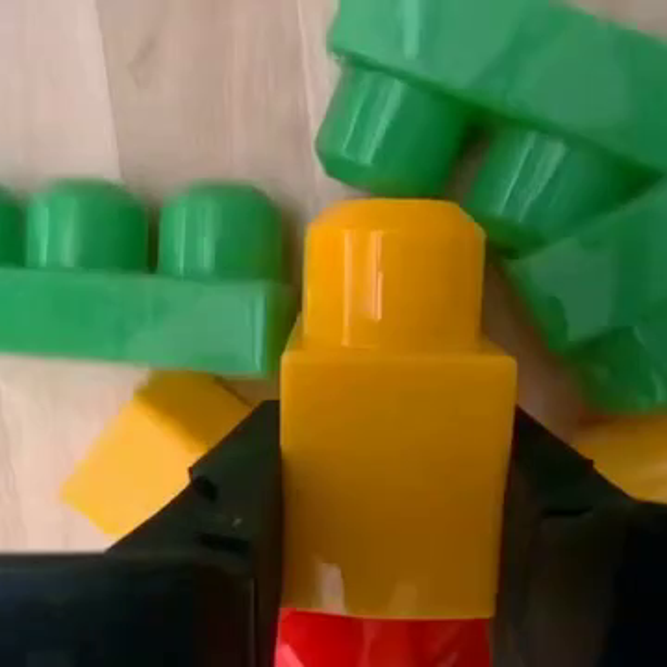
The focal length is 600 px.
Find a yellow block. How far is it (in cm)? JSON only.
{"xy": [180, 414], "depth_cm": 12.4}
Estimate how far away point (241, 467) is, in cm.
7.6
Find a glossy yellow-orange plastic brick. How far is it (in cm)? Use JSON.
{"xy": [399, 386], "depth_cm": 7.8}
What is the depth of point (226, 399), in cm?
13.8
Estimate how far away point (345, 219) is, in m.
0.084
